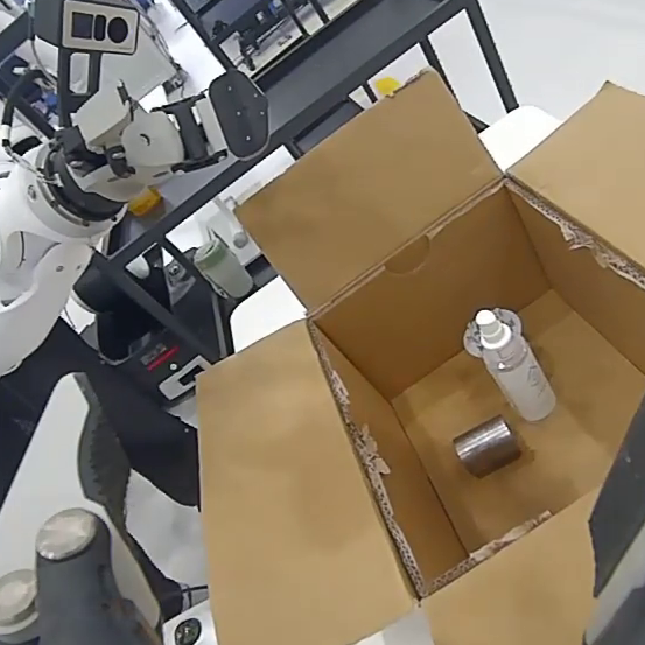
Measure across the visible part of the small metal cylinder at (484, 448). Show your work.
True span ≈ 5.5 cm
Edge pixels: (459, 462), (515, 433)
Span in pixels = √((515 - 459)² + (462 - 433)²) = 63 px
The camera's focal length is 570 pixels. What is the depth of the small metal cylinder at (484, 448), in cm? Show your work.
Distance = focal length × true span / span in pixels = 570 × 5.5 / 63 = 49.8 cm
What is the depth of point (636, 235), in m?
0.387
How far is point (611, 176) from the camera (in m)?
0.430
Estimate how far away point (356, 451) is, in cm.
40.0
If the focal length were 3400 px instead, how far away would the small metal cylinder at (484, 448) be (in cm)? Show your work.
Distance = focal length × true span / span in pixels = 3400 × 5.5 / 63 = 296.8 cm
